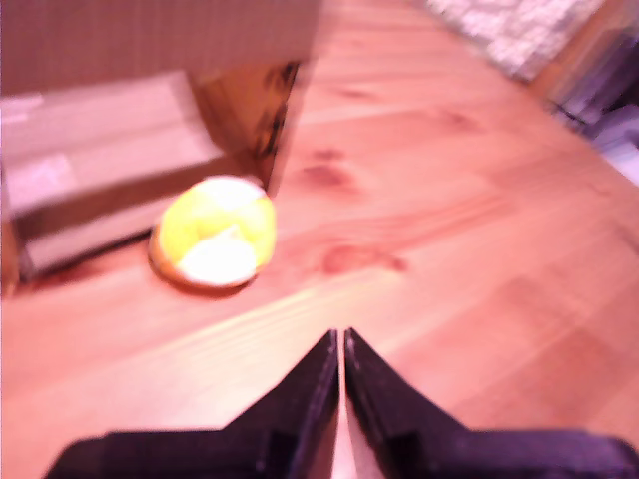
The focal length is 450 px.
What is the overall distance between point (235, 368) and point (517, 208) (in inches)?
11.17

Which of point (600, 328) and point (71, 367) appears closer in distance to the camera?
point (71, 367)

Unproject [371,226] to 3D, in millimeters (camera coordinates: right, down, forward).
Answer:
(35, -12, 317)

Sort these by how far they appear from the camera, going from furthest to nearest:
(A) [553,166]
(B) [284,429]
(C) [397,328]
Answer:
(A) [553,166] > (C) [397,328] > (B) [284,429]

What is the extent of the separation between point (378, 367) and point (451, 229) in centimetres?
25.8

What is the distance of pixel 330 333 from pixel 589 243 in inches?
13.52

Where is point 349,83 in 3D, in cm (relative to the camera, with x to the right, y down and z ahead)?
(2.7, -15.7, 44.3)

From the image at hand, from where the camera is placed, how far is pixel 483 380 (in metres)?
0.259

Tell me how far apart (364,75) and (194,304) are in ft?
1.072

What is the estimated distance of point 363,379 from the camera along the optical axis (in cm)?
9.5

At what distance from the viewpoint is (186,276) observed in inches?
8.82

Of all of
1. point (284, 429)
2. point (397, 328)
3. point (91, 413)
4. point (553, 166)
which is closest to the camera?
point (284, 429)

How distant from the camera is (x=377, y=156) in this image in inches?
14.83

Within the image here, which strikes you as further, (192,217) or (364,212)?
(364,212)

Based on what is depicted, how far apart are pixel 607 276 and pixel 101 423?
14.39 inches

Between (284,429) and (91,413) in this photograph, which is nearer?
(284,429)

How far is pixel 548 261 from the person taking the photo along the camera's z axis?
0.350 meters

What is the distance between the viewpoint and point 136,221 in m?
0.245

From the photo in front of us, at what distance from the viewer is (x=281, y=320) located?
244 millimetres

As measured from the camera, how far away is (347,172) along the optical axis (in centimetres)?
35.0

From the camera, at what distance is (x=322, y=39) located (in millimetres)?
490

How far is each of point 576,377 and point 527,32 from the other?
442 mm

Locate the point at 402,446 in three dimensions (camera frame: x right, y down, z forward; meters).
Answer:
(0.011, 0.027, 0.061)
